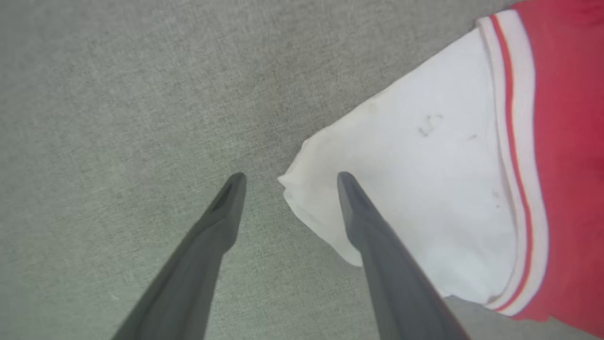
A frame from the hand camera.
Prompt: Depth to pixel (84, 188), please. (in mm)
Response: 131

Prompt: Distance from pixel (270, 260) to pixel (263, 241) (mm)?
Response: 13

Prompt: Checking: how far is pixel (315, 209) from pixel (407, 173) (mm)?
Response: 54

Prompt: Please give distance of pixel (337, 317) from pixel (84, 188). (in mm)
Response: 169

Prompt: Tell me the distance from the viewpoint to pixel (263, 241). (in mm)
Response: 130

Prompt: Estimate the camera's range to pixel (315, 209). (in mm)
Response: 127

